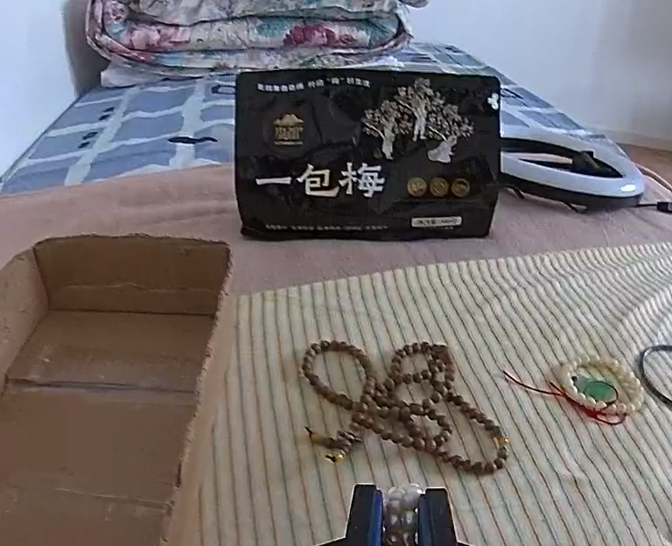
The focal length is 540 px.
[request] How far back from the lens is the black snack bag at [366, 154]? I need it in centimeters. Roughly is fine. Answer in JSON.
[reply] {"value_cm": 47}
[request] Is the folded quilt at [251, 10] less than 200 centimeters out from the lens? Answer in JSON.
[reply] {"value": true}
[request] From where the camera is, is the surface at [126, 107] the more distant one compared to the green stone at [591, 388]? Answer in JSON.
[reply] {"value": true}
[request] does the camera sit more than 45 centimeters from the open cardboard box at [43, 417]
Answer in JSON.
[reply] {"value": false}
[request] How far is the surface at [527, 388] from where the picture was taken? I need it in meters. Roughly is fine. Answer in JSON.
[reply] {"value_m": 0.33}
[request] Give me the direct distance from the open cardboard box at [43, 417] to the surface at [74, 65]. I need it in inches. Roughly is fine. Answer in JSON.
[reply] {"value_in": 41}
